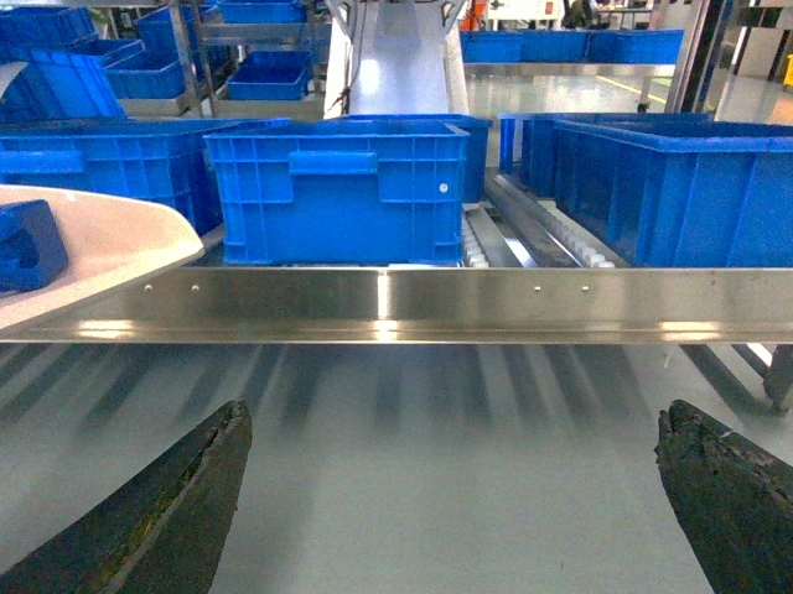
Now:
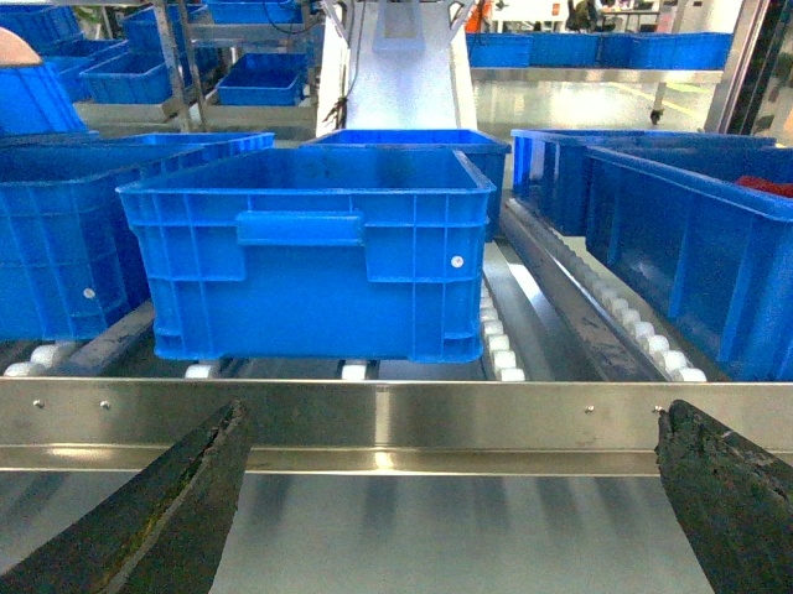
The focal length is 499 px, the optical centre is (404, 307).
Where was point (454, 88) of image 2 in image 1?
[447, 79]
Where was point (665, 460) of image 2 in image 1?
on the gripper
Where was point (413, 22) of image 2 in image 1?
[409, 21]
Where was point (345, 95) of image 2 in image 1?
[348, 86]
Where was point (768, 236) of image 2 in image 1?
[660, 166]
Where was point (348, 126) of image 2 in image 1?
[352, 112]
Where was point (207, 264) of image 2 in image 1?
[265, 190]
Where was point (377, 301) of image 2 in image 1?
[386, 218]
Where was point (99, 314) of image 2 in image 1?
hidden
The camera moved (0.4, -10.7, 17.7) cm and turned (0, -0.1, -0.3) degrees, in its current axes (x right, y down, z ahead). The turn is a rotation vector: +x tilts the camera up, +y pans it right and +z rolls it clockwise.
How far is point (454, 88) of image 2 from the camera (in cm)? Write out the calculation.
Match in image 1: (447, 79)
Lens distortion: small
With the camera's turn undone = (447, 79) rotated by (0, 0.1, 0.3) degrees = (449, 79)
Parallax in y = 79 - 88 = -9 px, too small to triangulate
Depth by eye: about 144.0 cm
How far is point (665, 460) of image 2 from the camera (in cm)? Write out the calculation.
Match in image 1: it moves with the camera, so can't triangulate
Depth by eye: about 9.6 cm
